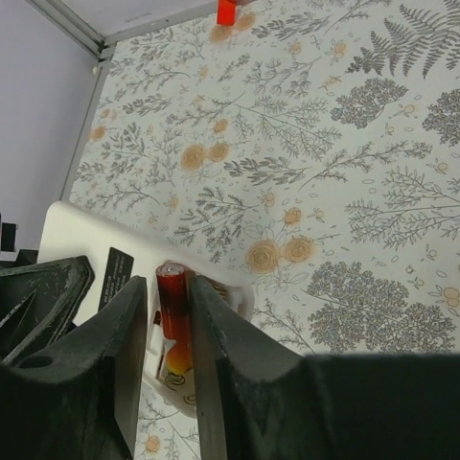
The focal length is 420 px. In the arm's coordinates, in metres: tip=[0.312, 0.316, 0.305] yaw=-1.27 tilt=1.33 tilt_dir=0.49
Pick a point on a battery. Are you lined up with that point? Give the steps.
Battery: pixel (172, 289)
Spot straight below the gripper: (167, 285)
Offset right in the picture ≈ 0.007 m
Offset up in the picture ≈ -0.004 m
Picture right, in the arm's axes = (cos(yaw), sin(yaw)) = (cos(-1.27), sin(-1.27)) = (0.296, -0.955)
Picture up, in the arm's axes = (-sin(yaw), cos(yaw)) = (0.955, 0.296)
Move = offset right × picture right + offset up × picture up = 0.007 × (0.296, -0.955) + (-0.004) × (0.955, 0.296) = (-0.002, -0.008) m
New position = tip + move = (0.312, 0.316) + (-0.002, -0.008) = (0.310, 0.308) m
Distance to move = √((-0.002)² + (-0.008)²) = 0.008 m
Lined up (within 0.02 m)? 0.008 < 0.02, so yes
